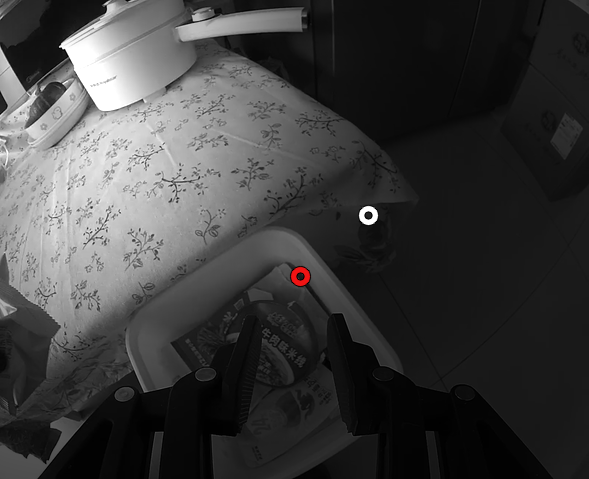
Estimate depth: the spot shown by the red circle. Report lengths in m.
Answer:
0.321 m
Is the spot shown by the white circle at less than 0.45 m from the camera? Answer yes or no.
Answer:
Yes
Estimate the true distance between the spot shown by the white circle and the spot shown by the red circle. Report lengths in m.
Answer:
0.110 m
